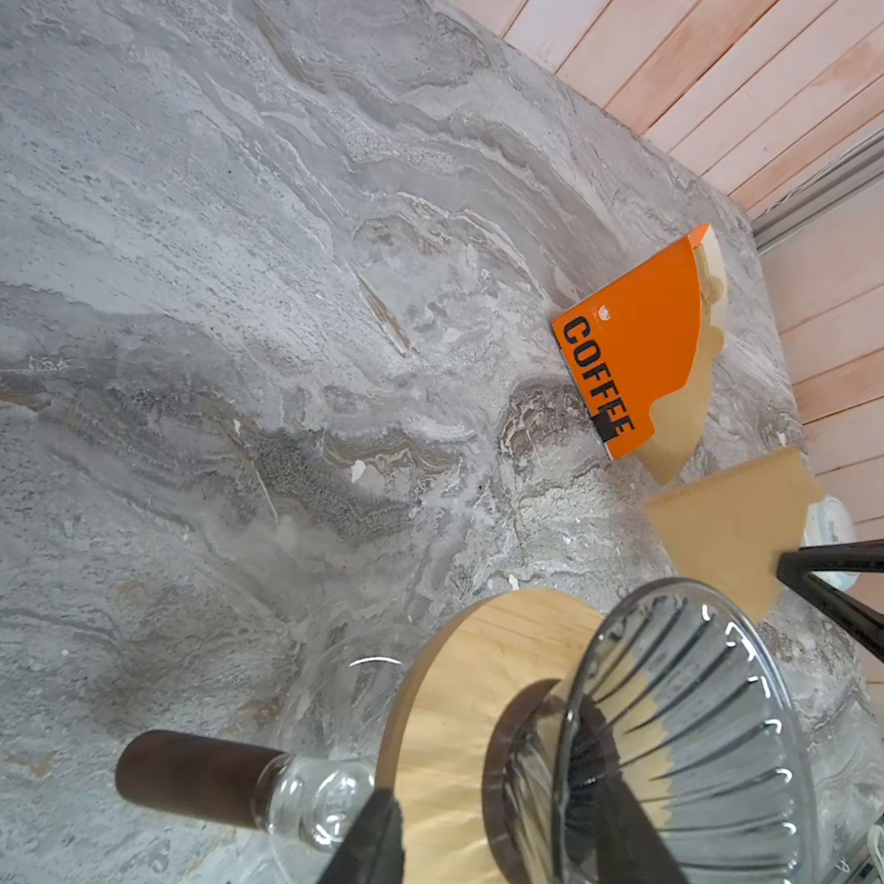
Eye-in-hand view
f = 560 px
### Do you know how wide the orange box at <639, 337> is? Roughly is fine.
4 inches.

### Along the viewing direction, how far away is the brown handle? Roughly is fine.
7 inches.

